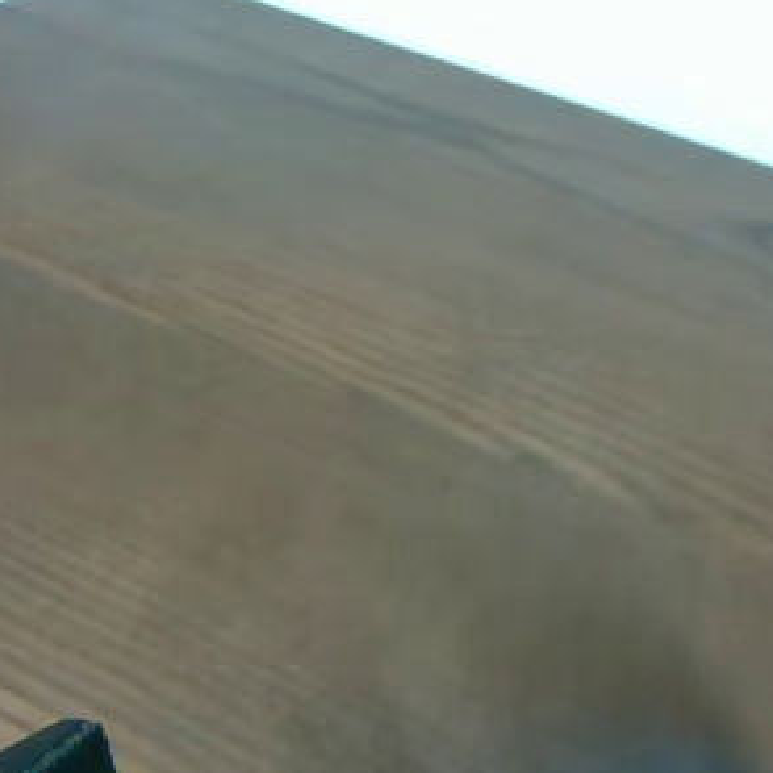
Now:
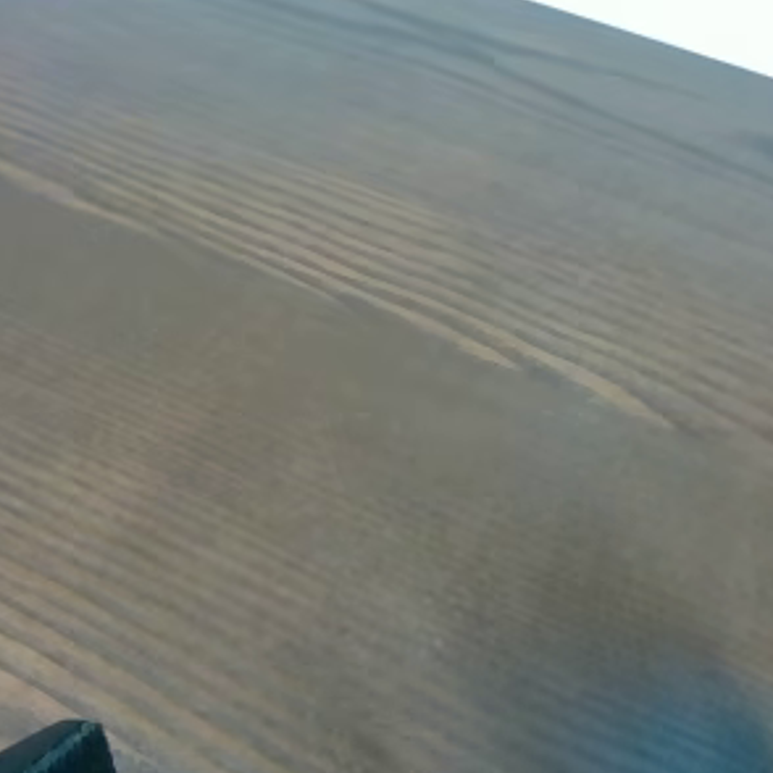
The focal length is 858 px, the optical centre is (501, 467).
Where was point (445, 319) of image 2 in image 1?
[441, 407]
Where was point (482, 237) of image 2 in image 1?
[476, 326]
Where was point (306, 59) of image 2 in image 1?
[314, 151]
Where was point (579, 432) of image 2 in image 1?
[563, 515]
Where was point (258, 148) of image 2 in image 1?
[270, 241]
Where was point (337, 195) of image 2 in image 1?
[343, 287]
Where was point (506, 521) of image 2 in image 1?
[494, 601]
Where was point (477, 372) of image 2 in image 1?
[470, 457]
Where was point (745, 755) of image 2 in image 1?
out of view
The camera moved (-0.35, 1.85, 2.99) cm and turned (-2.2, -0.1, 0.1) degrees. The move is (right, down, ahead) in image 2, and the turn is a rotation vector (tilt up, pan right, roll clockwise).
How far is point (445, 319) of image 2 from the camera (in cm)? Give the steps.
In image 1: (441, 407)
Lens distortion: small
Without the rotation = (441, 407) rotated by (2.2, 0.1, -0.1) degrees = (442, 374)
Disparity in y = 374 - 319 = 55 px
Pixels from centre = 374 - 467 = -93 px
Depth = (focal length * move down - pixels from centre * move ahead) / disparity = (858 * 1.85 - (-93) * 2.99) / 55 = (1587.3 - (-278.07)) / 55 = 1865.37 / 55 = 33.9 cm
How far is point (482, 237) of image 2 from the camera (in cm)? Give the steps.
In image 1: (476, 326)
Lens distortion: small
Without the rotation = (476, 326) rotated by (2.2, 0.1, -0.1) degrees = (477, 292)
Disparity in y = 292 - 237 = 55 px
Pixels from centre = 292 - 467 = -175 px
Depth = (focal length * move down - pixels from centre * move ahead) / disparity = (858 * 1.85 - (-175) * 2.99) / 55 = (1587.3 - (-523.25)) / 55 = 2110.55 / 55 = 38.4 cm
